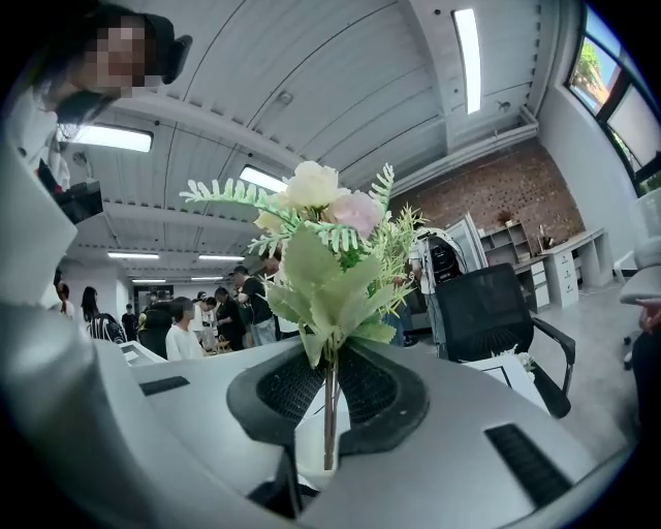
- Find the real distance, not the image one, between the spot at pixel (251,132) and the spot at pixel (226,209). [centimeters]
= 162.3
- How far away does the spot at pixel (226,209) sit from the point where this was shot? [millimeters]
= 2441
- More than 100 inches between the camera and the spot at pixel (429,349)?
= No
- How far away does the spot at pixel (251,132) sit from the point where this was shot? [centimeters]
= 127.9
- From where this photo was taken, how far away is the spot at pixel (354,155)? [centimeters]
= 201.9
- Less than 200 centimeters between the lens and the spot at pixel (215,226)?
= No
